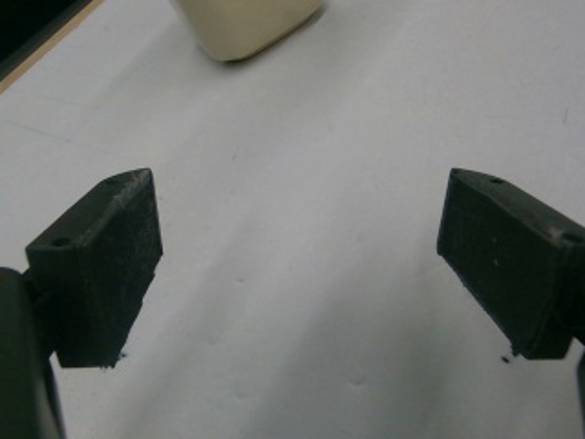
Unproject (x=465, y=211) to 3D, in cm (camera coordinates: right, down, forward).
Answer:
(4.1, -0.2, 9.6)

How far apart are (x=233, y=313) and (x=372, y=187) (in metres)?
0.069

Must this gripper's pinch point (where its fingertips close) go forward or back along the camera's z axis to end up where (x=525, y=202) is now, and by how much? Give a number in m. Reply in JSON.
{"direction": "back", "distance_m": 0.023}

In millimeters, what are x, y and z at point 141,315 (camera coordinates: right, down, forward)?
(-58, 37, 151)

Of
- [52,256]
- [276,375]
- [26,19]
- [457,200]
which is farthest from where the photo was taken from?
[26,19]

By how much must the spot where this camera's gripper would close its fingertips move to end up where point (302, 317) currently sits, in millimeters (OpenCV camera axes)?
(2, 36, 22)

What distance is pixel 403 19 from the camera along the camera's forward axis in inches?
8.10

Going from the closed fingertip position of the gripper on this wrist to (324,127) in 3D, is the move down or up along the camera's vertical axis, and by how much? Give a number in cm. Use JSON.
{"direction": "up", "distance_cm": 3.7}

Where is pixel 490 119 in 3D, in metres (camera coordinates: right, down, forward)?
(0.074, -0.037, 0.151)

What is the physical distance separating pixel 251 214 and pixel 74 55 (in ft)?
0.911

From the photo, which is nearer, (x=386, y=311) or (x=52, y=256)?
(x=52, y=256)

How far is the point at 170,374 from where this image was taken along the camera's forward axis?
0.133 m

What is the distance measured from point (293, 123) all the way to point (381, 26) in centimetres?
7.5

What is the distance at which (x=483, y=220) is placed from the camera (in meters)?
0.090

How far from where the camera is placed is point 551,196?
0.127m

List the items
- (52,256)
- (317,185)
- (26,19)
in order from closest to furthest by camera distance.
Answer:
(52,256), (317,185), (26,19)

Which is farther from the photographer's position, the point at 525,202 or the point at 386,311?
the point at 386,311

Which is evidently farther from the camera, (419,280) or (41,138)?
(41,138)

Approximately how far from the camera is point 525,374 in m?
0.102

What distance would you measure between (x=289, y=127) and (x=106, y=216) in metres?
0.119

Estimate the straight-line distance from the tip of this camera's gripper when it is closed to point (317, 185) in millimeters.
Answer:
54

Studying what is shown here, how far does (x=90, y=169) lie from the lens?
22.1 centimetres

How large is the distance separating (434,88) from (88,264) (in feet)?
0.499

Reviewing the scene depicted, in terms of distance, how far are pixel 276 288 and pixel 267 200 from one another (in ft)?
0.134

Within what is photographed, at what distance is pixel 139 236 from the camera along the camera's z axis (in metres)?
0.097

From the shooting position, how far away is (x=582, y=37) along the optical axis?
16.0 centimetres

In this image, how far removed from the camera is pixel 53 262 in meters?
0.070
